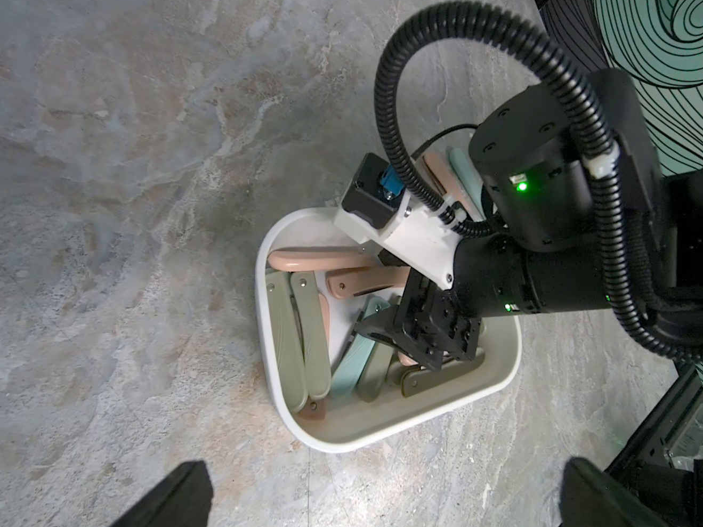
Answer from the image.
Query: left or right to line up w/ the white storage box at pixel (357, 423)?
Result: left
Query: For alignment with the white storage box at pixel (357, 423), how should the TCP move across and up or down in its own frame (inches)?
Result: left 0.7 in, down 5.5 in
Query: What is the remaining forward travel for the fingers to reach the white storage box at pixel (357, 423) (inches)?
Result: 5.5 in
